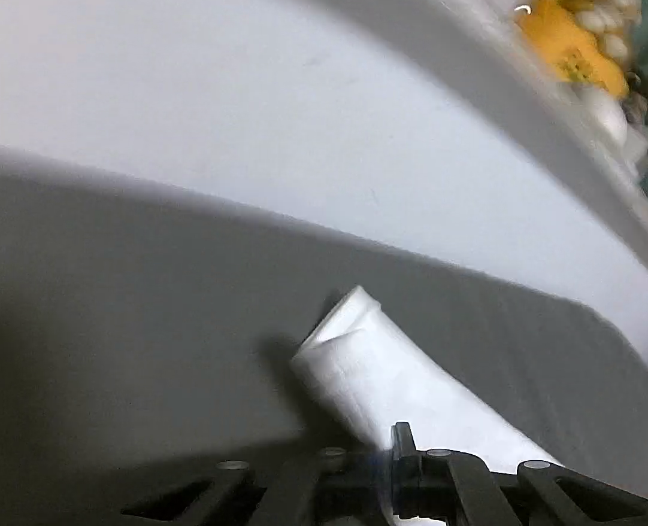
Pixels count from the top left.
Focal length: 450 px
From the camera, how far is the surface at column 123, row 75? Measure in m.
0.174 m
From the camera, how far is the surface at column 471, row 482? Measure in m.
0.082 m
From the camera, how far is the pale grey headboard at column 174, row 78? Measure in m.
0.186 m
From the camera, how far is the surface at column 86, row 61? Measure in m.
0.161 m
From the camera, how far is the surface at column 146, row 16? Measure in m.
0.161 m
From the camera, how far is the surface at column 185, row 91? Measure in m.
0.193 m
